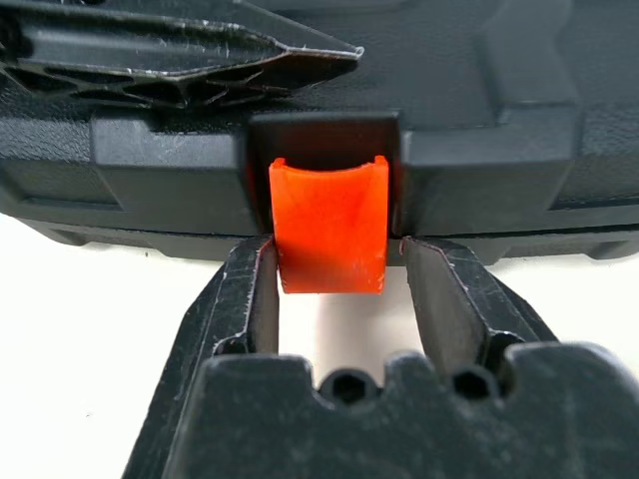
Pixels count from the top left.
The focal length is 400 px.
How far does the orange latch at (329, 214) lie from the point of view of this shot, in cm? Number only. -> 10
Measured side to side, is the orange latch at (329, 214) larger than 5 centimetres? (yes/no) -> No
